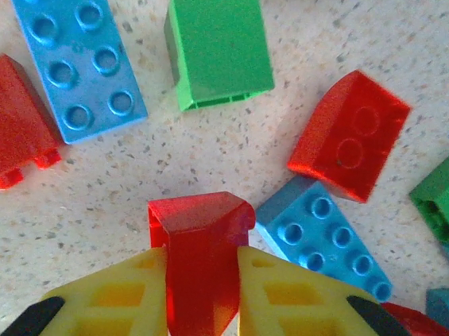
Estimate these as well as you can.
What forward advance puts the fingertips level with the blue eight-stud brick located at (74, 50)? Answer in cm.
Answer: Approximately 4.6 cm.
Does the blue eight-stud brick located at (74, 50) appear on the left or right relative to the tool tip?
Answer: Should be left.
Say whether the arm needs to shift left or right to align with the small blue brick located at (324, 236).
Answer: For the small blue brick located at (324, 236), it's right.
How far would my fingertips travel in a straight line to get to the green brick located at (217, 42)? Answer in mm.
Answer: About 74 mm.
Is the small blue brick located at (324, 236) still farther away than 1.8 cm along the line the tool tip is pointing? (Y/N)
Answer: Y
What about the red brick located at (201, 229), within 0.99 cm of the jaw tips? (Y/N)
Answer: N
